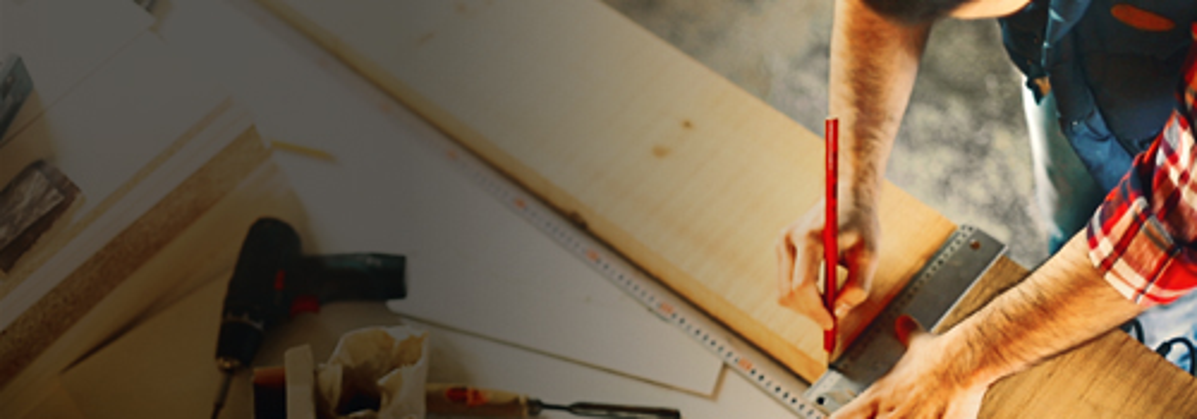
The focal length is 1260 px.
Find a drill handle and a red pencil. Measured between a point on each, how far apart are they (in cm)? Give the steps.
Drill handle: pixel (355, 276), depth ≈ 105.4 cm
Red pencil: pixel (831, 231), depth ≈ 93.7 cm
Difference across the image ≈ 37.8 cm
Depth difference = 105.4 - 93.7 = 11.7 cm
Total distance = √(difference across the image² + depth difference²) = √(37.8² + 11.7²) = 39.6 cm
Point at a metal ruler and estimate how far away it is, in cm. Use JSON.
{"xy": [915, 305], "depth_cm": 96.1}
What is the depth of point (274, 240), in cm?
106.1
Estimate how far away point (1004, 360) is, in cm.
90.3
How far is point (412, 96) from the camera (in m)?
1.155
